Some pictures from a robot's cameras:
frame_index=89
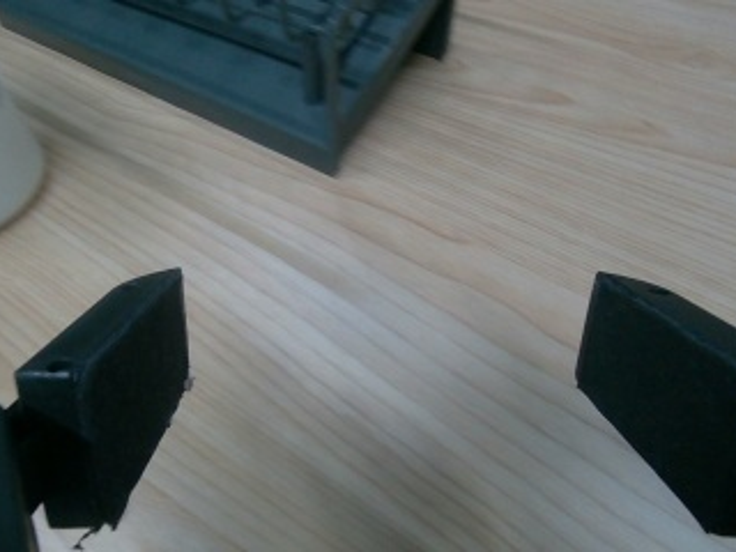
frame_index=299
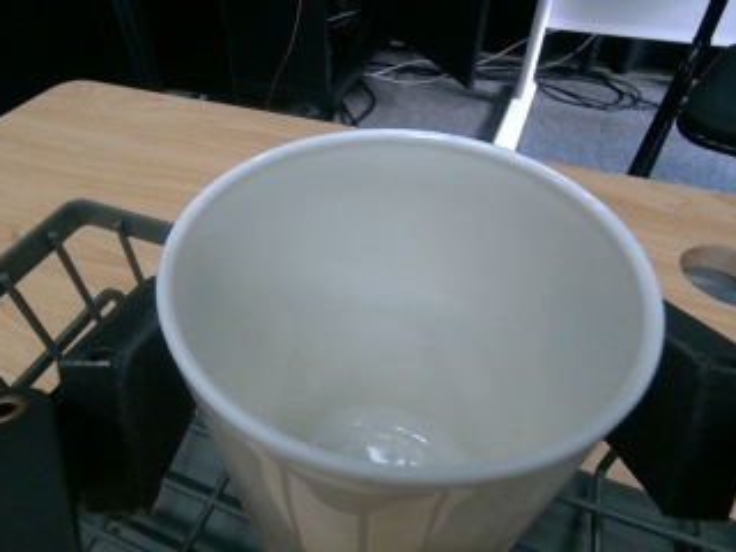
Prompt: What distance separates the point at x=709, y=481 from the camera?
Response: That's 2.8 in.

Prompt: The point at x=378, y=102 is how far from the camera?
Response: About 68.3 in.

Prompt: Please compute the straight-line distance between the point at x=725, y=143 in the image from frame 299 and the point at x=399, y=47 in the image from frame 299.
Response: My estimate is 60.1 in.

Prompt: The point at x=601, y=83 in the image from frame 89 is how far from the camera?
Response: Maybe 9.0 in.

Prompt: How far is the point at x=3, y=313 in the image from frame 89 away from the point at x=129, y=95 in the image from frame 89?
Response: Somewhere around 4.7 in.

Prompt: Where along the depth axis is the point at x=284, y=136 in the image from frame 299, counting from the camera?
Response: Somewhere near 15.5 in.

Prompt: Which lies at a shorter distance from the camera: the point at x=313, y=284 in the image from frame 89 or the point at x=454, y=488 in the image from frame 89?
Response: Closer: the point at x=454, y=488 in the image from frame 89

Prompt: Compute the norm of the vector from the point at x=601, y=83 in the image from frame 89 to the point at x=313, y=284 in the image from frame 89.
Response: Looks like 6.4 in.

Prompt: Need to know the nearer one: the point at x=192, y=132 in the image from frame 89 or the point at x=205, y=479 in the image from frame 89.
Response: That would be the point at x=205, y=479 in the image from frame 89.

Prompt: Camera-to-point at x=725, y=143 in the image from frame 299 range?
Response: The point at x=725, y=143 in the image from frame 299 sits about 31.1 in away.

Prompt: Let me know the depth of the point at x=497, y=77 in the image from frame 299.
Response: About 74.0 in from the camera.

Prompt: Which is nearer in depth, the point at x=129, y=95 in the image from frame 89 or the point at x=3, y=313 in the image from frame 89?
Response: That's the point at x=3, y=313 in the image from frame 89.

